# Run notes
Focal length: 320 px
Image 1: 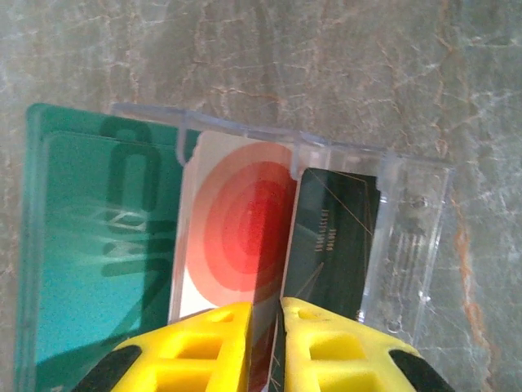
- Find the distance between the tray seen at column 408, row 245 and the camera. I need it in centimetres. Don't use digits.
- Fifteen centimetres
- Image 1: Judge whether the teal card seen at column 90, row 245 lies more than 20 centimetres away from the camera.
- No
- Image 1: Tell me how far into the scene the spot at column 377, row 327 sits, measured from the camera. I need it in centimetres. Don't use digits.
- Sixteen centimetres
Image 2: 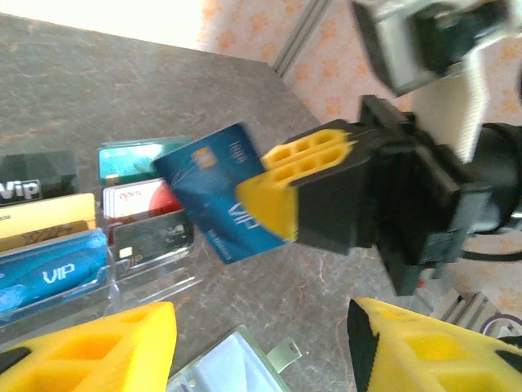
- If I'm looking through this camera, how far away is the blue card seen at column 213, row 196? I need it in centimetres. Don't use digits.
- Eighteen centimetres
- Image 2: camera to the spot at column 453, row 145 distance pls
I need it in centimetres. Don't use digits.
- Fourteen centimetres
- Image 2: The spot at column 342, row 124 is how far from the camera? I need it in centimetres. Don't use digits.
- Eighteen centimetres
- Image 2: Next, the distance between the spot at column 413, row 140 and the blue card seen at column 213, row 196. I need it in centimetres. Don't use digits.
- Ten centimetres
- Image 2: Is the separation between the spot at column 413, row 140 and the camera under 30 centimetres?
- Yes
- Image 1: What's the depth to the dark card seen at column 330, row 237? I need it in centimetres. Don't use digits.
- Eleven centimetres
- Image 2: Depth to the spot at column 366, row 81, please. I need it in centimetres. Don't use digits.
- Seventy-five centimetres
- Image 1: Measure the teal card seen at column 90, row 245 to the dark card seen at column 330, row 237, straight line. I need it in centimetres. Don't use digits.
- Seven centimetres
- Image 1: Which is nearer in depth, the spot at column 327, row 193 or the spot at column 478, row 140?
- The spot at column 327, row 193
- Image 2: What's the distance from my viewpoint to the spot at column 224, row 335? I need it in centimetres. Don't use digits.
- Thirty-three centimetres
